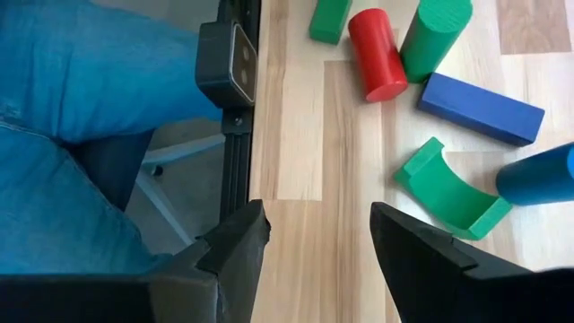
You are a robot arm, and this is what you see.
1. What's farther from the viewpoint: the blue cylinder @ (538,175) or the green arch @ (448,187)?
The green arch is the farther one.
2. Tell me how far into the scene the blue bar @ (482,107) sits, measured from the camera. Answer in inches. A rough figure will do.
8 in.
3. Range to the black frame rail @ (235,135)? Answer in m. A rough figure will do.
The depth is 0.23 m.
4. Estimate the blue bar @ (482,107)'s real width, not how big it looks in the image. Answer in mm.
28 mm wide.
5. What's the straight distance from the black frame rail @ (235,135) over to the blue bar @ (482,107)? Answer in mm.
It comes to 174 mm.
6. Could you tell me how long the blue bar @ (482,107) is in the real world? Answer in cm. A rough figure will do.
8 cm, roughly.
